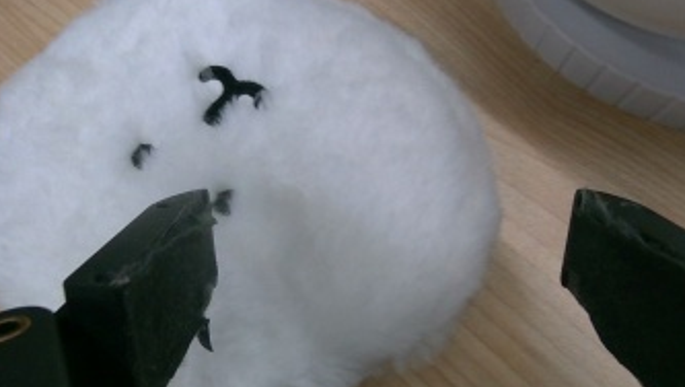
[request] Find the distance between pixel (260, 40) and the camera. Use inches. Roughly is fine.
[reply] I'd estimate 5 in.
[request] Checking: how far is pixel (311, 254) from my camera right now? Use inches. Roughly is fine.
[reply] Somewhere near 4 in.
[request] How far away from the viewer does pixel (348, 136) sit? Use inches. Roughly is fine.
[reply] Pixel (348, 136) sits about 4 in away.
